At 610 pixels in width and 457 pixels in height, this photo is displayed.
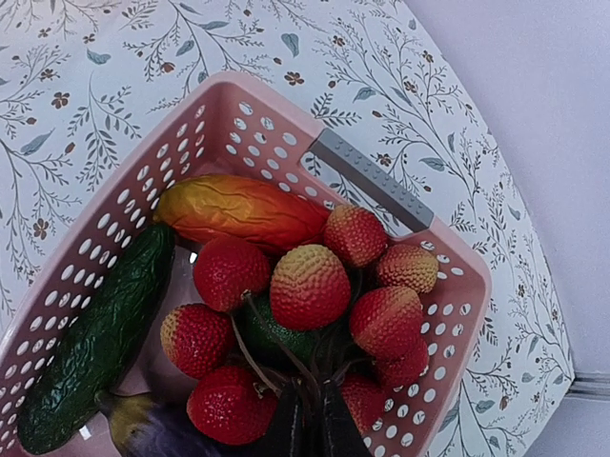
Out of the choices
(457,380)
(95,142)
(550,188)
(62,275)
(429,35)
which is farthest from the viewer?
(429,35)

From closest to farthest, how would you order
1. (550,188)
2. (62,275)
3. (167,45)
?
(62,275)
(167,45)
(550,188)

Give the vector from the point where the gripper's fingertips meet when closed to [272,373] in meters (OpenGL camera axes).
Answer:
(-0.016, -0.012, -0.039)

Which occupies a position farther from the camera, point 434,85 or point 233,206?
point 434,85

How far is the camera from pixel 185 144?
0.550ft

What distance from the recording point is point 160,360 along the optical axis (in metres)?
0.181

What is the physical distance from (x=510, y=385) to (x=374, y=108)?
327mm

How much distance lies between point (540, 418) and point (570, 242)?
0.230 meters

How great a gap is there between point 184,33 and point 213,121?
137 millimetres

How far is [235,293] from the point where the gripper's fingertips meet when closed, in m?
0.065

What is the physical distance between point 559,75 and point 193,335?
41.4 cm

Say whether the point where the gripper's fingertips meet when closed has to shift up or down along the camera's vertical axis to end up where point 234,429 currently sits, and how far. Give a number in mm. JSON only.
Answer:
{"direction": "down", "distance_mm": 36}

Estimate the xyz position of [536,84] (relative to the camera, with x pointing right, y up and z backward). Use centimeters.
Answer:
(26.6, 16.5, -28.6)

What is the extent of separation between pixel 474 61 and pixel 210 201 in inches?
14.75

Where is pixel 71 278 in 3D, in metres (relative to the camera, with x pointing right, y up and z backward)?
(-0.112, -0.025, -0.125)

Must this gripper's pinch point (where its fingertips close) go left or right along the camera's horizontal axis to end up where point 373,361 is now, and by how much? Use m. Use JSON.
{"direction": "right", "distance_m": 0.034}

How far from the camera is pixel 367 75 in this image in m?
0.298

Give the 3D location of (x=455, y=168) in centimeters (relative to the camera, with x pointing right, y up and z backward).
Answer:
(15.3, 5.9, -30.8)

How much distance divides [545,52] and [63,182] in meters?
0.473

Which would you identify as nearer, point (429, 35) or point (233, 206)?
point (233, 206)

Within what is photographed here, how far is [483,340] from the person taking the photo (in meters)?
0.274

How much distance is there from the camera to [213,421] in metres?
0.120

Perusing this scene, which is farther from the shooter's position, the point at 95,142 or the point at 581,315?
the point at 581,315

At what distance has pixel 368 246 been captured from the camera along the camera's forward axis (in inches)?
6.76

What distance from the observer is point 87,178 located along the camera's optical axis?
19.1 cm

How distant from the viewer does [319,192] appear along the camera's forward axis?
7.80 inches

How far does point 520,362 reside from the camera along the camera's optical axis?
289mm
